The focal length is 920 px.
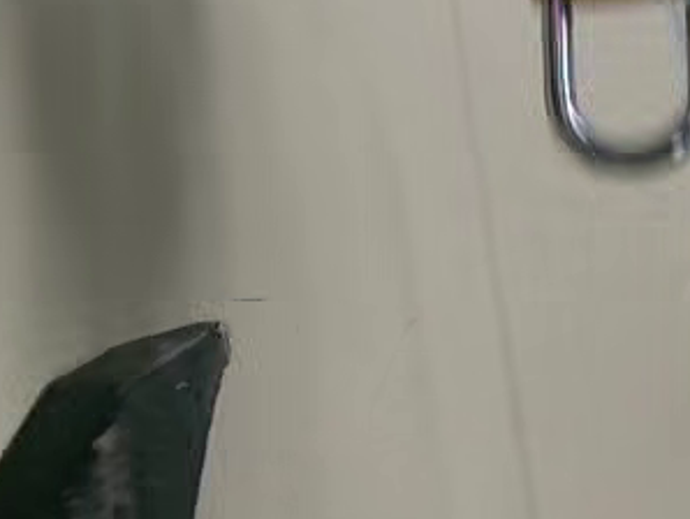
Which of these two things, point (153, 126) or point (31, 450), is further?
point (153, 126)

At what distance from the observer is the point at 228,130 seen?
0.803 feet

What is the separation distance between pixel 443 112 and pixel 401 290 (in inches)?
3.49

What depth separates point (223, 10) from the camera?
26.0cm

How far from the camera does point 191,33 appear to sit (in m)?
0.25

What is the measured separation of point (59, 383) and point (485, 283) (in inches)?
10.28

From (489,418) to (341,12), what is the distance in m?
0.14

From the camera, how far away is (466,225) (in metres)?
0.33

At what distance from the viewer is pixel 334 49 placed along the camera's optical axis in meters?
0.30

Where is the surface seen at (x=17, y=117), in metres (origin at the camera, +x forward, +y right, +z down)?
(0.192, -0.066, -0.029)

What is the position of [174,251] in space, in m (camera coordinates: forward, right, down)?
(0.215, -0.039, -0.002)

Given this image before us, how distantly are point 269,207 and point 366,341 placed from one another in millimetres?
49

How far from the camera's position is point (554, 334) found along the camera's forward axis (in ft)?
1.18

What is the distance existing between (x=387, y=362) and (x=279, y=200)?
0.191 feet

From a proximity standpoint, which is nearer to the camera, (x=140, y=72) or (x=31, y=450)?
(x=31, y=450)

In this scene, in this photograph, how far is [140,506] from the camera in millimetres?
77

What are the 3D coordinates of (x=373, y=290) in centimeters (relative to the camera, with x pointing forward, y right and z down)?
(27.4, 0.9, 0.9)

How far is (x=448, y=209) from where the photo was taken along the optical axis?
0.32 meters

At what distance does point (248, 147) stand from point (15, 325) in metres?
0.09

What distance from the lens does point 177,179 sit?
0.731 ft
